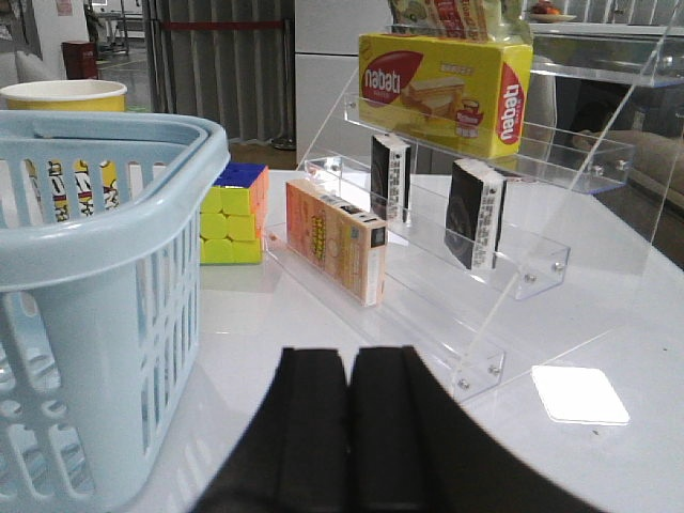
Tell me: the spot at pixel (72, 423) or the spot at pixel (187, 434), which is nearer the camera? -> the spot at pixel (72, 423)
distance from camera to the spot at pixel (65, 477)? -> 0.270 meters
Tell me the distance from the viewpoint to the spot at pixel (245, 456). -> 0.077 meters
